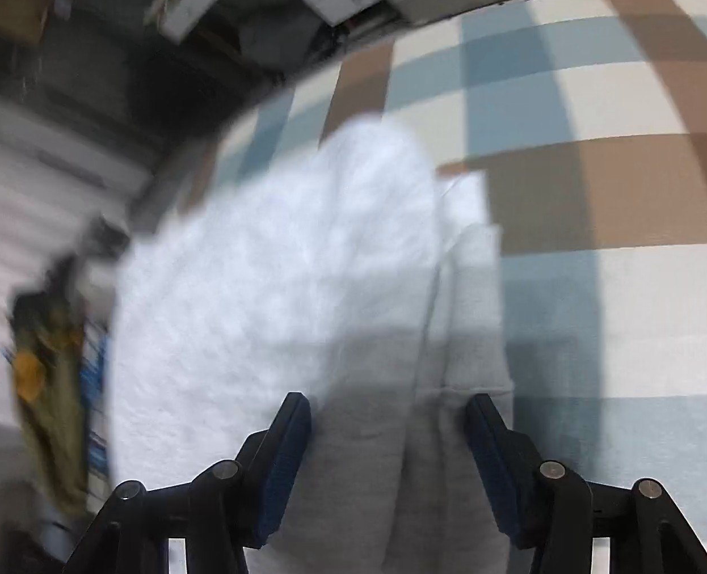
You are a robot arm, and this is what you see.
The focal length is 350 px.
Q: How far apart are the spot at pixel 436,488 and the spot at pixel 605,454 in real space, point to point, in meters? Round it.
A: 0.07 m
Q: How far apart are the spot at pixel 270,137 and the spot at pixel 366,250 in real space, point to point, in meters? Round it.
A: 0.27 m
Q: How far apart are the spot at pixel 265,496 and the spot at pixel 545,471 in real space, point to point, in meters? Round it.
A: 0.06 m
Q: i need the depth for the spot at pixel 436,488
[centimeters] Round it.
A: 9 cm
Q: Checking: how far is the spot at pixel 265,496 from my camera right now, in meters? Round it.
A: 0.06 m
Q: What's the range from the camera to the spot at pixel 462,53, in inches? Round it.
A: 8 in
